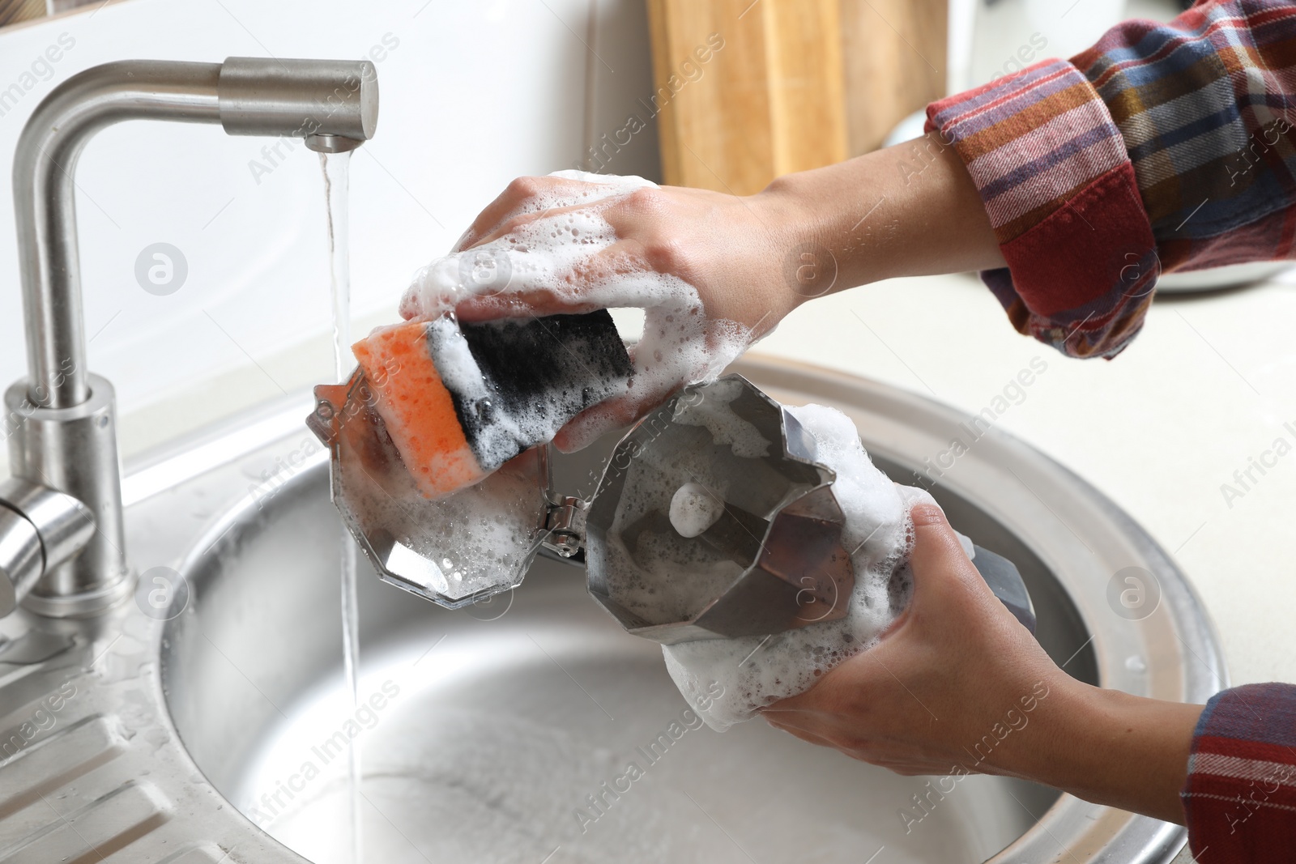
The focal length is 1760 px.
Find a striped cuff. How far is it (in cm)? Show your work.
Location: (1056, 207)
Edges: (1008, 78), (1114, 355)
Size in the image = sqrt((1114 - 1008)**2 + (355 - 78)**2) = 297 px
Physical size ~ 12.7 cm
Depth = focal length * physical size / size in the image = 1760 * 12.7 / 297 = 75.3 cm
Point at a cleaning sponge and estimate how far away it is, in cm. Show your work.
Location: (488, 389)
Edges: (379, 412), (628, 355)
Size in the image = sqrt((628 - 379)**2 + (412 - 355)**2) = 255 px
Physical size ~ 8.8 cm
Depth = focal length * physical size / size in the image = 1760 * 8.8 / 255 = 60.7 cm
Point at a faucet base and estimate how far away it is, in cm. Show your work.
Location: (82, 600)
Edges: (27, 610), (134, 589)
Size in the image = sqrt((134 - 27)**2 + (610 - 589)**2) = 109 px
Physical size ~ 4.7 cm
Depth = focal length * physical size / size in the image = 1760 * 4.7 / 109 = 75.9 cm
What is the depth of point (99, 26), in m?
0.81
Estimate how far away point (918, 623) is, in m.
0.65
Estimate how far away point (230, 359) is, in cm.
95.8
